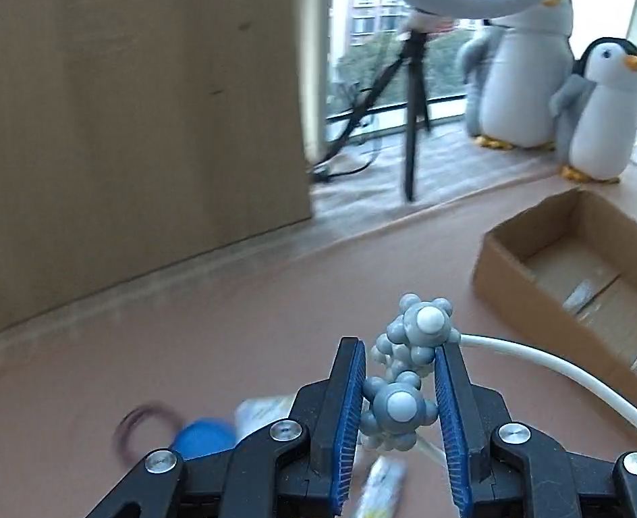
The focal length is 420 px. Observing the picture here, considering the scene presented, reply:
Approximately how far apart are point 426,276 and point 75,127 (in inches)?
13.02

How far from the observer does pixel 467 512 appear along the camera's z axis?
0.210 feet

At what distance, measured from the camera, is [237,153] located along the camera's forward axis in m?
0.364

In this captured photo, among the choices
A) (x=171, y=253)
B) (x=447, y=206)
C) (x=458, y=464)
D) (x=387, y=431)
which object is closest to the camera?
(x=458, y=464)

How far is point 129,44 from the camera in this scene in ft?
0.910

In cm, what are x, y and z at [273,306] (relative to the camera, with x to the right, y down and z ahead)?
(-3.8, 3.9, 34.0)

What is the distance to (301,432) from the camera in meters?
0.080

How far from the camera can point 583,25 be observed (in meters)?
0.634

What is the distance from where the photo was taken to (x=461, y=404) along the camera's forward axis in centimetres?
8.5

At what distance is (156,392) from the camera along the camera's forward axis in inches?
11.05

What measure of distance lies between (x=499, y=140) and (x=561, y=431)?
43.8 centimetres

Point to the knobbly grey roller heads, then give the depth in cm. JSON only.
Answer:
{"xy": [414, 329], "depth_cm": 11.4}

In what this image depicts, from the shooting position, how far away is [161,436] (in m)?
0.254

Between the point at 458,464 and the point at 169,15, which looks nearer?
the point at 458,464

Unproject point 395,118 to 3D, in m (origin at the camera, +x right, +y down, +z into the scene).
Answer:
(0.107, -0.205, 0.572)

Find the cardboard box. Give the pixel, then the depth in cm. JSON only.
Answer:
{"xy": [613, 315], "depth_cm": 30.4}

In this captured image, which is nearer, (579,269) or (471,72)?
(579,269)

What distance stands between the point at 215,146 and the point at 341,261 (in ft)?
0.503

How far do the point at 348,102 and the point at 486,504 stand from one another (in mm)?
477
